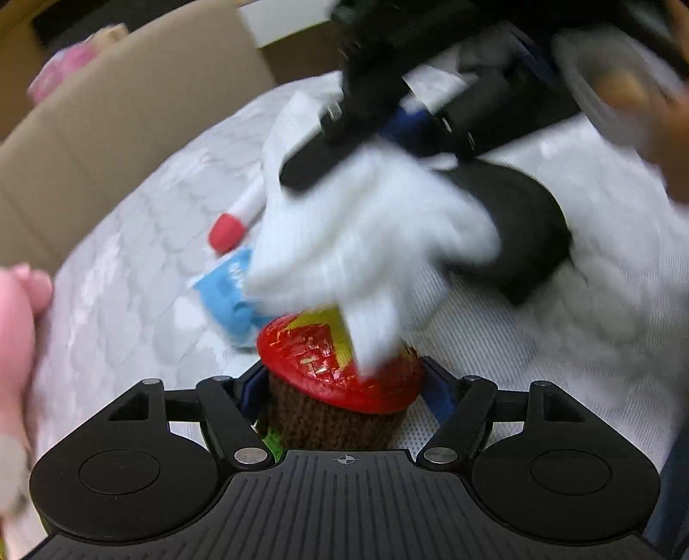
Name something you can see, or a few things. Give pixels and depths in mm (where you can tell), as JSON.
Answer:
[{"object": "cardboard wall", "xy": [108, 142], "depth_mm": 535}, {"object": "white tissue", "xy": [366, 241]}]

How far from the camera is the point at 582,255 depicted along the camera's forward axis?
20.4 centimetres

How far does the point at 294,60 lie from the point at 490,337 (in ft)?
5.301

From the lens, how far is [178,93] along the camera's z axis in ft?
1.974

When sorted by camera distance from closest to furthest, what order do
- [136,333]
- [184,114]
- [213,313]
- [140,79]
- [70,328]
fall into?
[213,313] → [136,333] → [70,328] → [140,79] → [184,114]

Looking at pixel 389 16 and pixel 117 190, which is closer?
pixel 389 16

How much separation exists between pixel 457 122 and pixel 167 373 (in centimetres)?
29.9

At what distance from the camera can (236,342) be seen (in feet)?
0.790

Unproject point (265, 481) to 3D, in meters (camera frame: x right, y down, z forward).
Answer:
(-0.016, 0.038, 0.054)

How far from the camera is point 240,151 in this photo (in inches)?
19.60

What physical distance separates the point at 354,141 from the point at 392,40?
45mm

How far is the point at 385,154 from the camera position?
12.3cm

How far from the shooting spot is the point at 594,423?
2.37 inches

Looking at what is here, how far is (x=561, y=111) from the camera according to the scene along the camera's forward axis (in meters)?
0.112

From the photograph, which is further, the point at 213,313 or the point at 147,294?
the point at 147,294

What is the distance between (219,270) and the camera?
248 millimetres

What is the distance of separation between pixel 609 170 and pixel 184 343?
0.467 metres

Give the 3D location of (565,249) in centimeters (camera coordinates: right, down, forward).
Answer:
(16.1, -2.8, 19.9)
